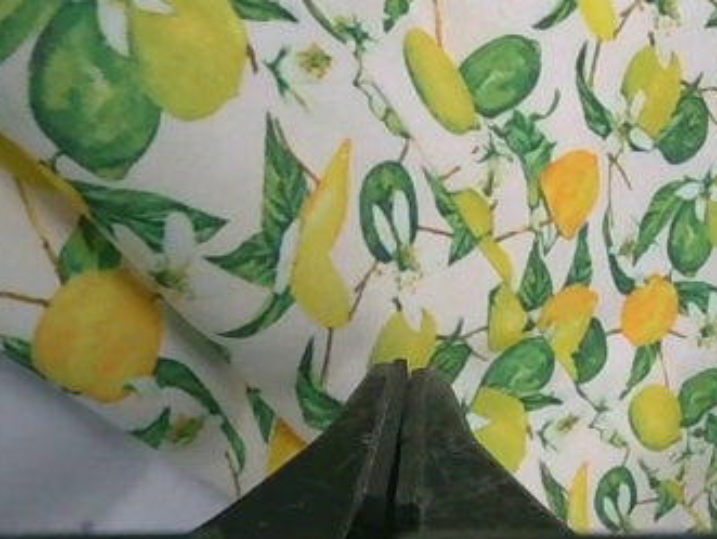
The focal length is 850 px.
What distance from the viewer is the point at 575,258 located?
0.683 feet

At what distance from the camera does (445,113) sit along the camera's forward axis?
0.175 metres

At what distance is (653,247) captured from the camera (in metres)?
0.230

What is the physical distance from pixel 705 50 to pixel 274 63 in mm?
132

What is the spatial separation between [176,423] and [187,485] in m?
0.016

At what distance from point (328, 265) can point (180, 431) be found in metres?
0.040

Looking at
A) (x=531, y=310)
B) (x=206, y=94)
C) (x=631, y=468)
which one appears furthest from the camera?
(x=631, y=468)

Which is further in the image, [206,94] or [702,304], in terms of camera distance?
[702,304]

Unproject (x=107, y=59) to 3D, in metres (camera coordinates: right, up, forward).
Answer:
(-0.035, 0.030, 0.125)

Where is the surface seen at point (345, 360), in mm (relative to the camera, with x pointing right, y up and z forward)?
(-2, -18, 166)

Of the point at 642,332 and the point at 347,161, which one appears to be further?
the point at 642,332

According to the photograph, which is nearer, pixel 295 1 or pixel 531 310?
pixel 295 1

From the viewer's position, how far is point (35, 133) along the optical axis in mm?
123

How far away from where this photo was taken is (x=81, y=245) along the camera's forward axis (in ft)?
0.459

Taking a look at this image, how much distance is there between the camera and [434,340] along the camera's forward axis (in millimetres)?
182

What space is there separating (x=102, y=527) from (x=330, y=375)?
1.91 inches

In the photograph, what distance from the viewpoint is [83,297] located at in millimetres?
141

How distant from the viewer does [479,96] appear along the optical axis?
0.181 metres

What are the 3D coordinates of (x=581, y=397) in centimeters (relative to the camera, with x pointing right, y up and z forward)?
(6.0, -3.4, 22.3)

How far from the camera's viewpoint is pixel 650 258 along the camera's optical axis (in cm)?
23.0

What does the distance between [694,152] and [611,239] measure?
1.54 inches

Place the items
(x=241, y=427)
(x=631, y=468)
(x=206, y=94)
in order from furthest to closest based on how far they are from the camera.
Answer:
1. (x=631, y=468)
2. (x=241, y=427)
3. (x=206, y=94)

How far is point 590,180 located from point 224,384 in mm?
104
